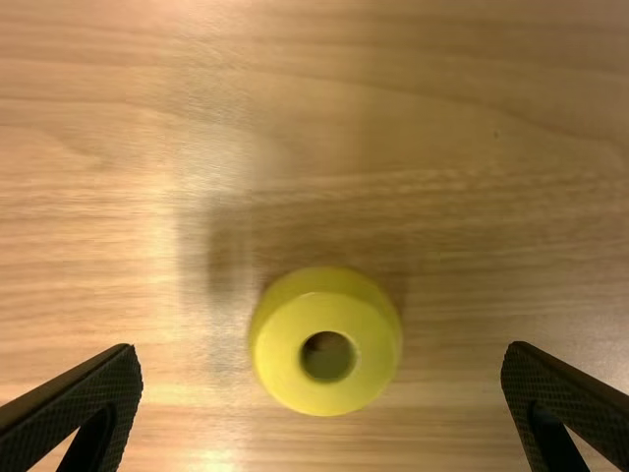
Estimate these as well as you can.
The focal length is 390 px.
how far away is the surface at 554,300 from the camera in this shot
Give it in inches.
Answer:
5.3 inches
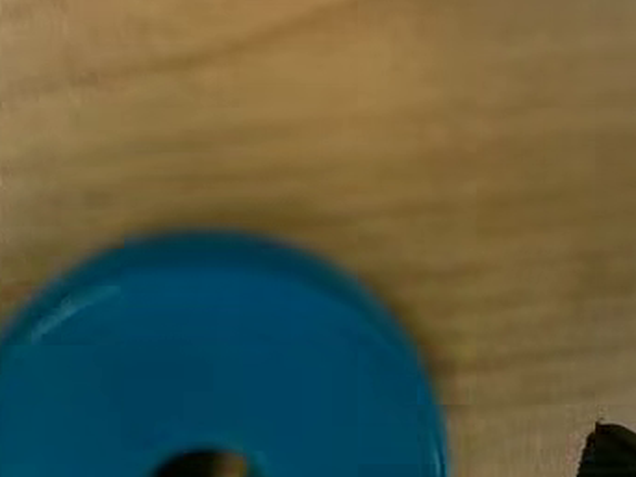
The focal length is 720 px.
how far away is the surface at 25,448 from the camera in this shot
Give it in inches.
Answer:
3.4 inches
